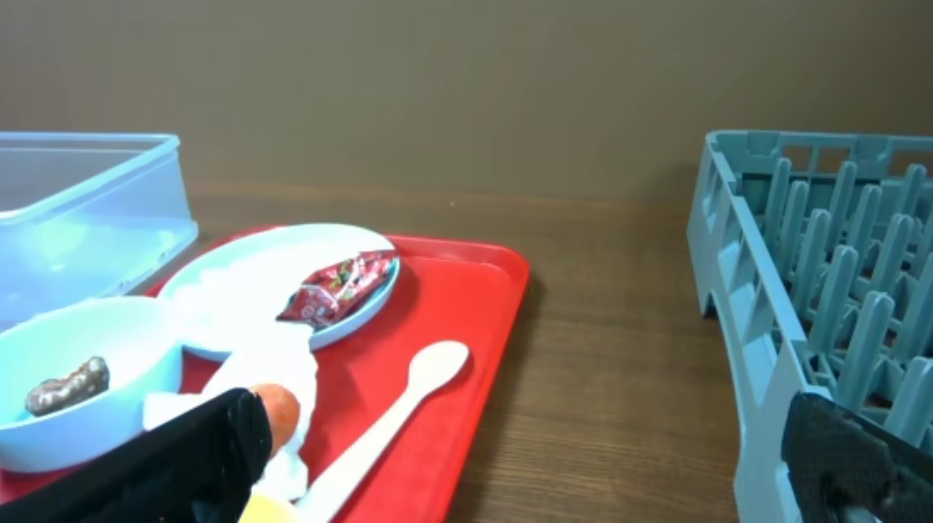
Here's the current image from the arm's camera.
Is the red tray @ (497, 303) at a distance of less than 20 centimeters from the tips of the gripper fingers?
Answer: no
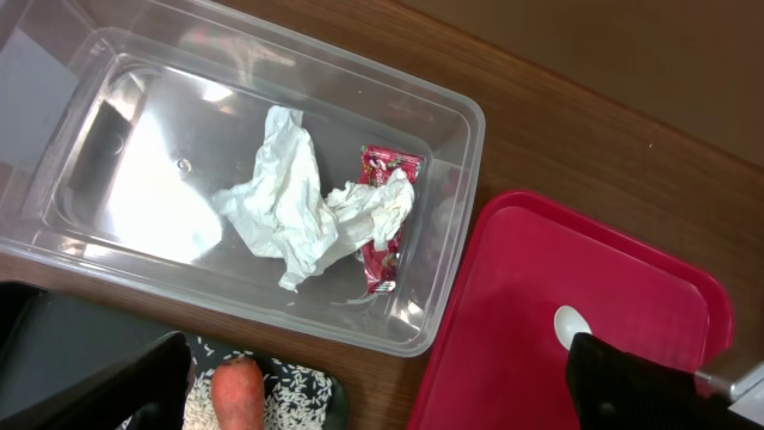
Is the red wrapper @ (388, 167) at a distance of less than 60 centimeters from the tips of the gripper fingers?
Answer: yes
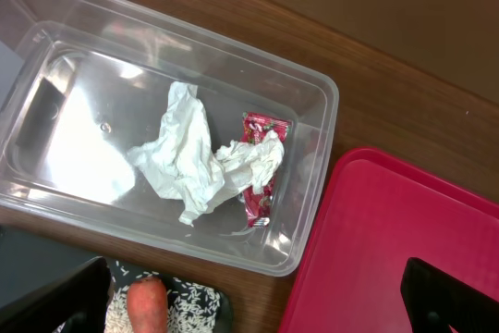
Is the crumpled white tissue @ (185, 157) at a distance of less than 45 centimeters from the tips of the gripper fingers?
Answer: yes
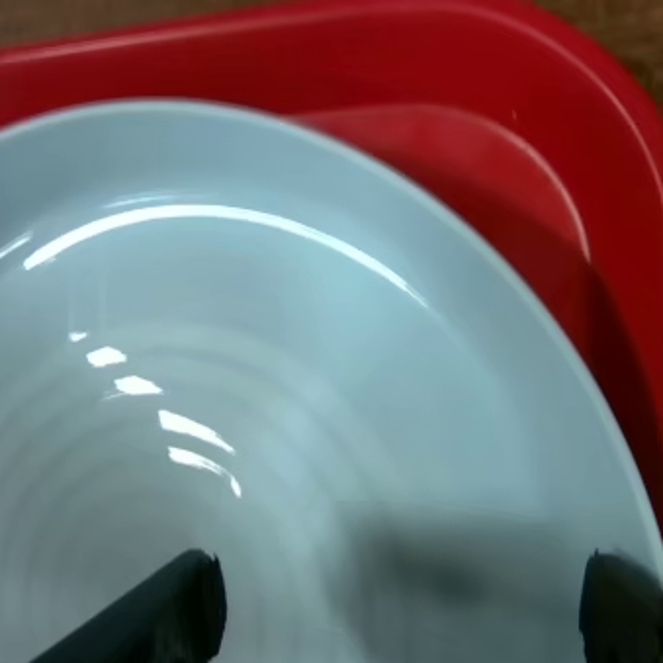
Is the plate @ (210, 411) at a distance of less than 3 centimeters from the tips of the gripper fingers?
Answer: no
